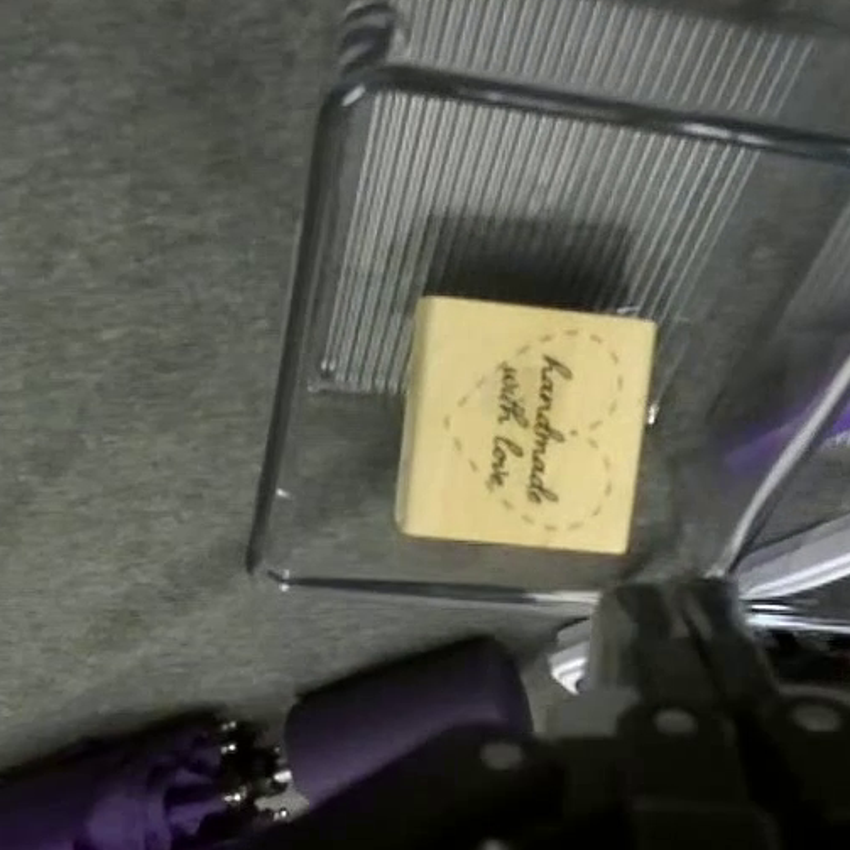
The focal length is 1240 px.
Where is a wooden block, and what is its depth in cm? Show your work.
Location: (526, 374)
Endpoints: (511, 545), (537, 310)
Apparent size = √((537 − 511)² + (545 − 310)²) = 236 px
Physical size ≈ 5.1 cm
Depth = focal length × physical size ÷ apparent size = 1240 × 5.1 ÷ 236 = 26.8 cm
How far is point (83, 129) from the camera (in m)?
0.24
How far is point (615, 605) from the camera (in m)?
0.17
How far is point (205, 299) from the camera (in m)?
0.28
